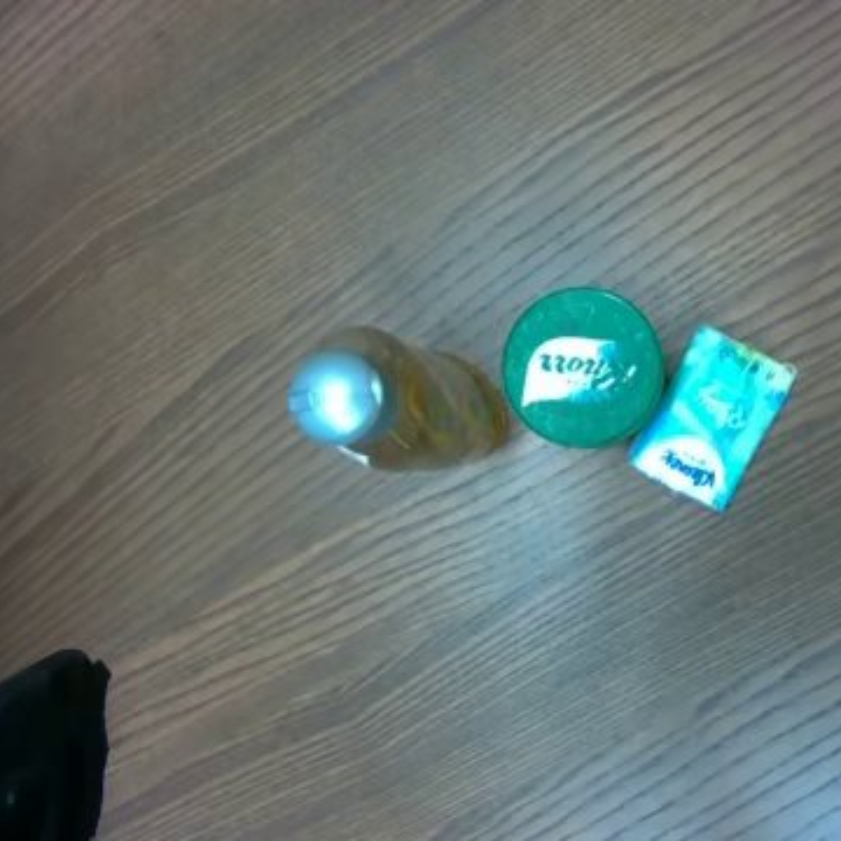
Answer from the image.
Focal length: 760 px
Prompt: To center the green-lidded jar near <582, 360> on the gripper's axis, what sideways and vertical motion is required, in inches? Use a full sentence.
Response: To center the green-lidded jar near <582, 360> on the tool axis, the gripper moves 1.2 in right and 1.3 in down.

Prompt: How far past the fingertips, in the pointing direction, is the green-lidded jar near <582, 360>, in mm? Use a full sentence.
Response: The gripper's remaining advance to be level with the green-lidded jar near <582, 360> is 210 mm.

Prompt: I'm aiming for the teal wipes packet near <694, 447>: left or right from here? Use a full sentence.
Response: Compared with the jaws, the teal wipes packet near <694, 447> is off to the right.

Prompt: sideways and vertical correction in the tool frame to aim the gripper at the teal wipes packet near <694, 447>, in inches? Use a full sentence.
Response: Aligning the claw with the teal wipes packet near <694, 447> in gripper coordinates takes 3.4 in right and 3.4 in down.

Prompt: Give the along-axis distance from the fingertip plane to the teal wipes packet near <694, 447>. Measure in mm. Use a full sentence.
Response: Measured along the approach axis, the fingertips are short of the teal wipes packet near <694, 447> by 243 mm.

